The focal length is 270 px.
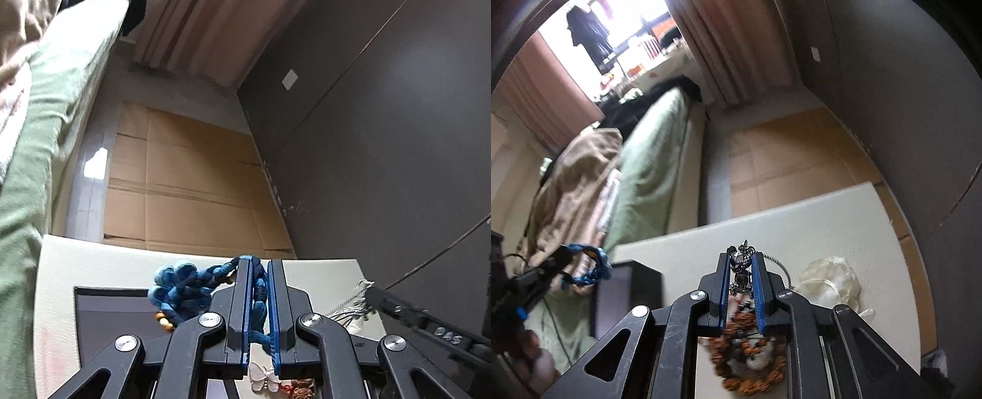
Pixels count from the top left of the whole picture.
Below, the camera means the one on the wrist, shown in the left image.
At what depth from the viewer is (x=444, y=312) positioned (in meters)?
0.515

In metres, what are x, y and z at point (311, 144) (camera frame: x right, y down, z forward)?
(0.259, -0.220, 1.041)

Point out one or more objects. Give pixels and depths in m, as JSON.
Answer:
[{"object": "tray", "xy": [115, 314], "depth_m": 0.176}, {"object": "bed", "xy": [50, 111], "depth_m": 0.298}]

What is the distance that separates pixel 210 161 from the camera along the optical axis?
1.114m

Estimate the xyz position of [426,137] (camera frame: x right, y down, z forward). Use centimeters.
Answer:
(51.6, -17.6, 63.9)

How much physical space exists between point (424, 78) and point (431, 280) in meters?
0.598

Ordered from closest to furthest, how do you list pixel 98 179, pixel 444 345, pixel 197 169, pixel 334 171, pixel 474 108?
pixel 444 345, pixel 474 108, pixel 98 179, pixel 334 171, pixel 197 169

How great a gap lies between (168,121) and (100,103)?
326mm

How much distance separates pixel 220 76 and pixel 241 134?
1.366 feet

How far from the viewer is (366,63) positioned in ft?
2.762

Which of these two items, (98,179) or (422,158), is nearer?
(422,158)

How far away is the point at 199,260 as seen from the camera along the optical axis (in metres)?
0.283

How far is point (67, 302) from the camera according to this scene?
18.0 centimetres

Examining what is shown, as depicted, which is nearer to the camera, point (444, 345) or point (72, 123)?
point (444, 345)

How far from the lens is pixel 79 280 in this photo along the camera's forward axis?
198mm

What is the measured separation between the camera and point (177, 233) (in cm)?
82.0

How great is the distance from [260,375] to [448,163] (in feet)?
2.257

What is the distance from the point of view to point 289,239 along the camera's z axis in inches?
41.84
